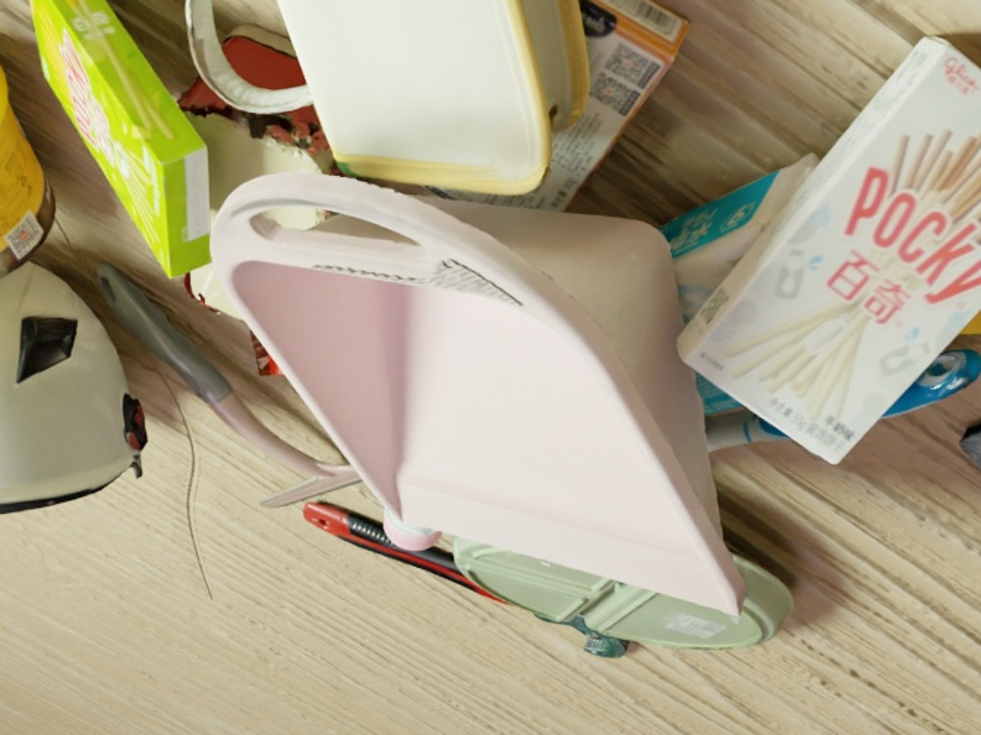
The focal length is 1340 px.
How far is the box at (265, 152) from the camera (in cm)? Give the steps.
Edges: (228, 34), (237, 319)
Real span ≈ 15.0 cm
Apparent span = √((237 - 228)² + (319 - 34)²) = 285 px
Depth = focal length · real span / apparent span = 1340 · 15.0 / 285 = 70.5 cm
